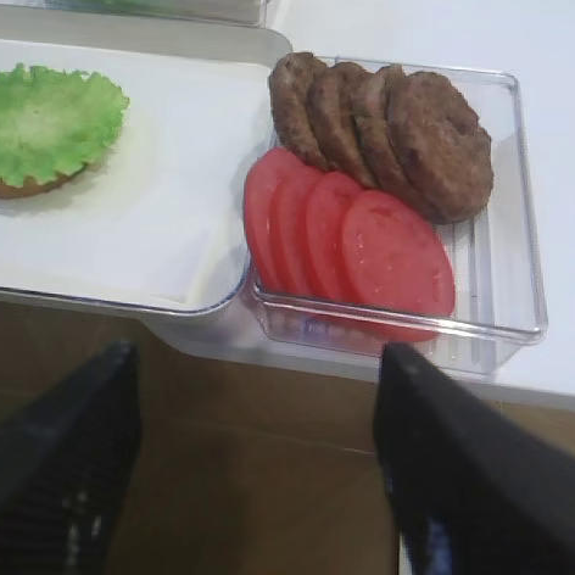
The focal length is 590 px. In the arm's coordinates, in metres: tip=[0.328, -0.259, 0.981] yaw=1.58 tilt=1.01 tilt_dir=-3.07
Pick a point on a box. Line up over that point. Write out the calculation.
Box: pixel (519, 210)
Where the gripper would land: (287, 548)
Offset right in the picture ≈ 0.126 m
Offset up in the picture ≈ 0.157 m
Picture right, in the arm's axes = (cos(yaw), sin(yaw)) = (cos(1.58), sin(1.58)) = (-0.009, 1.000)
Picture up, in the arm's axes = (-sin(yaw), cos(yaw)) = (-1.000, -0.009)
Move = offset right * picture right + offset up * picture up = 0.126 * (-0.009, 1.000) + 0.157 * (-1.000, -0.009) = (-0.158, 0.125) m
New position = tip + move = (0.328, -0.259) + (-0.158, 0.125) = (0.170, -0.134) m
Length of the move = sqrt((-0.158)^2 + 0.125^2) = 0.201 m
Lined up before the move (within 0.02 m)? 0.201 >= 0.02, so no
